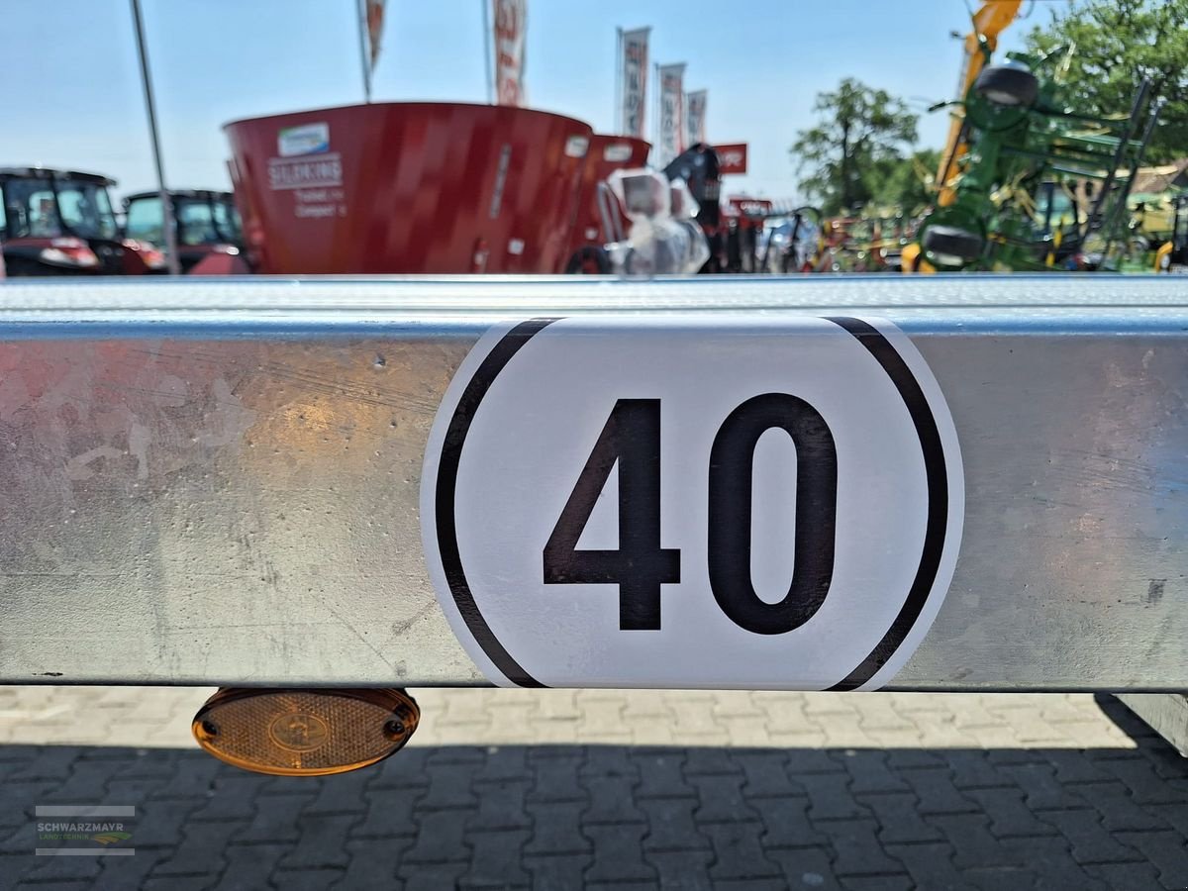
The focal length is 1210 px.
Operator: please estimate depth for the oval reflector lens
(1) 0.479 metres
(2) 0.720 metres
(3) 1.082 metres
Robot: 1
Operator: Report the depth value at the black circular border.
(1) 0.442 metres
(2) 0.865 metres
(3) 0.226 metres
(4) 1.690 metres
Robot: 1
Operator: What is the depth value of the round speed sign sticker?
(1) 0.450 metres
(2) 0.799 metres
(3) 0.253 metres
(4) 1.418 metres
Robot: 1
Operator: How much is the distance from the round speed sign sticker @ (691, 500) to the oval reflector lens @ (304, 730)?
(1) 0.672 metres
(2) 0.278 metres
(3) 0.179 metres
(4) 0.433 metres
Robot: 3
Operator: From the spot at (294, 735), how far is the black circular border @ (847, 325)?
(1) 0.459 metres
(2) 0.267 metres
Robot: 2
